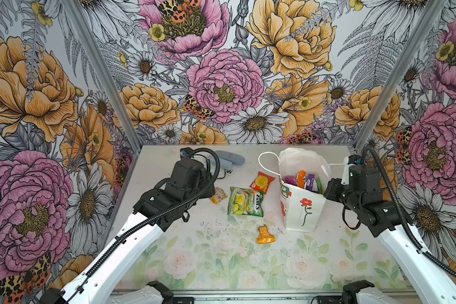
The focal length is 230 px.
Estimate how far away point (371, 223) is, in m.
0.513
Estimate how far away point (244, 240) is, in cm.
90.6
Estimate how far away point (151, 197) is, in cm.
48.7
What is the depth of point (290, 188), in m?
0.766
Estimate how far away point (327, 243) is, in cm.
90.6
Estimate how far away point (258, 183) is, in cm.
106.9
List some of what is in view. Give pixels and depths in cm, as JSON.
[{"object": "purple Fox's candy bag", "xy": [309, 180], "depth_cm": 85.7}, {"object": "small orange snack packet", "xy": [265, 237], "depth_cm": 90.0}]
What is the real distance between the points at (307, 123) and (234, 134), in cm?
37.3
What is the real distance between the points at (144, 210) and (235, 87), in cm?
71.3
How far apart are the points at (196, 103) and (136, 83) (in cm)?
26.1
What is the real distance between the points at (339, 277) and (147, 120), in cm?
106.6
